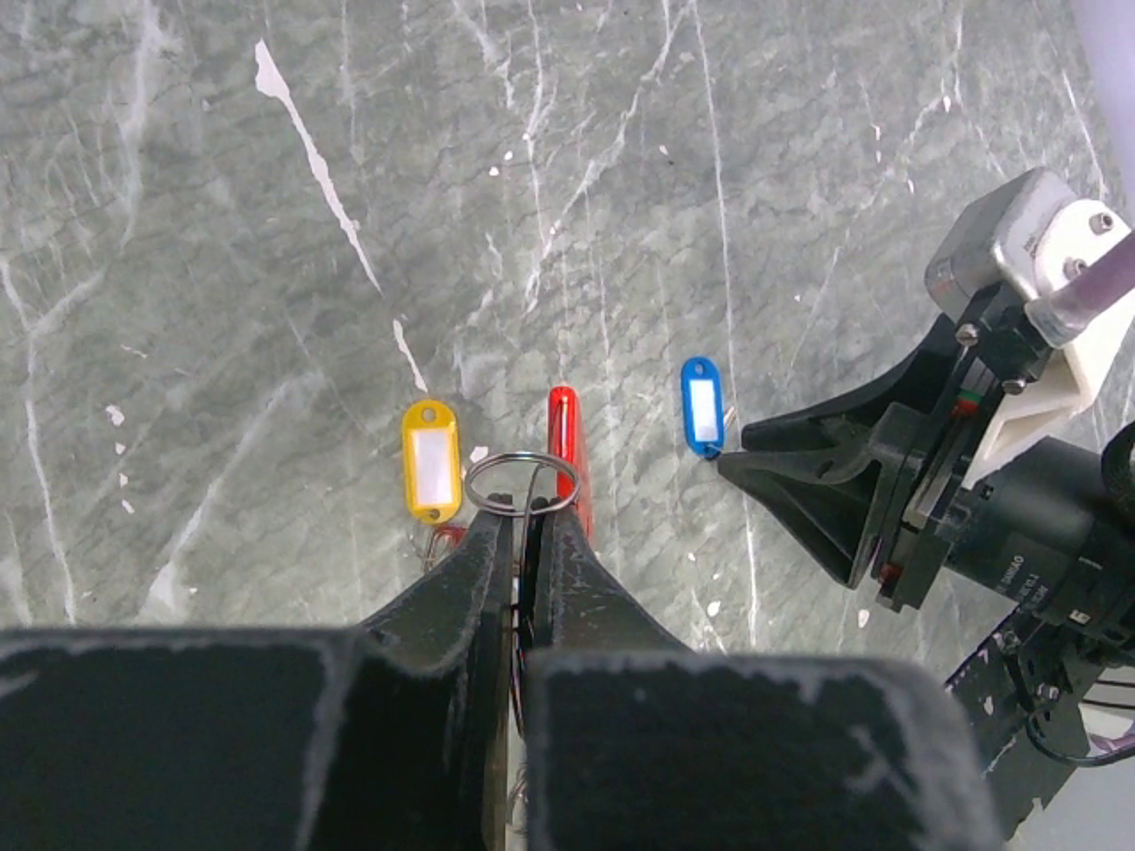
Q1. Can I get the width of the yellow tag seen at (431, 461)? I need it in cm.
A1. 2.2 cm

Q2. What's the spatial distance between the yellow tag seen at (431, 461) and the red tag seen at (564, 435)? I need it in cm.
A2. 12.2 cm

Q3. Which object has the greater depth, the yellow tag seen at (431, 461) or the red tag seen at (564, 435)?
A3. the yellow tag

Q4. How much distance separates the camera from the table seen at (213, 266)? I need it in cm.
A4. 24.5 cm

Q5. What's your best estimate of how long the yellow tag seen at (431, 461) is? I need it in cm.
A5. 4.9 cm

